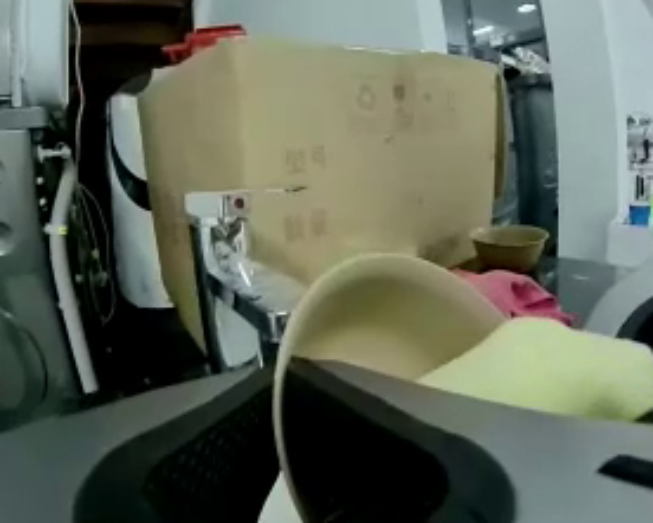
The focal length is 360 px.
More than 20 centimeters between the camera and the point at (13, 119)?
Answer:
Yes.
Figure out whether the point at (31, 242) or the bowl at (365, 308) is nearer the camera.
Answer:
bowl at (365, 308)
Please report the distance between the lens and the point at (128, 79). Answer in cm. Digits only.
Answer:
172.3
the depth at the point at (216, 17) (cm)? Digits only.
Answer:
151.1
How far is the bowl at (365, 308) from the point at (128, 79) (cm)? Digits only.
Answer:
224.1
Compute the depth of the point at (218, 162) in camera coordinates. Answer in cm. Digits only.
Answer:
36.4
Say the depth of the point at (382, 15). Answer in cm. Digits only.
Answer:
76.0
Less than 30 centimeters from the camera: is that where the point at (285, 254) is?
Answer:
No.
